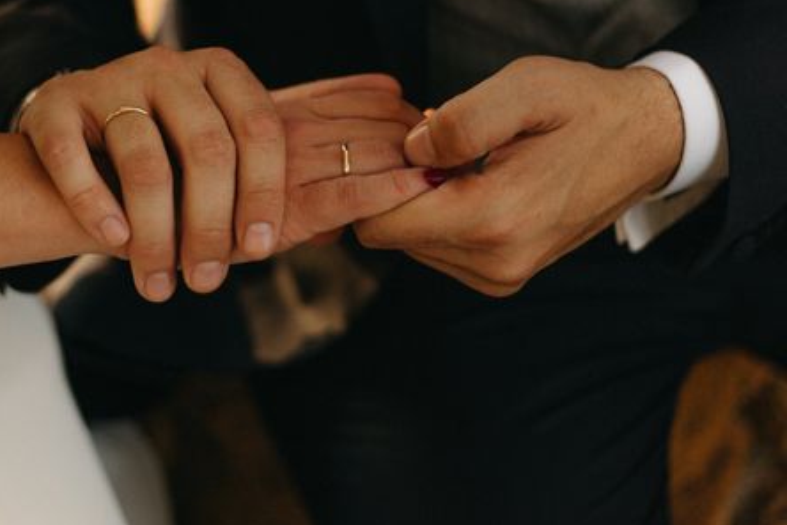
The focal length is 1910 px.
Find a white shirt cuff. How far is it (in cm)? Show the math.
Pixel: (692, 156)
Endpoints: (638, 250), (701, 68)
Span in pixels = sqrt((701 - 638)**2 + (250 - 68)**2) = 193 px
Actual span ~ 8.0 cm
Distance from the camera = focal length * actual span / span in pixels = 1910 * 8.0 / 193 = 79.2 cm
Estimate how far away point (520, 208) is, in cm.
74.4
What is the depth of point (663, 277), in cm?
93.3
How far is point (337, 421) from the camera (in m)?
0.913
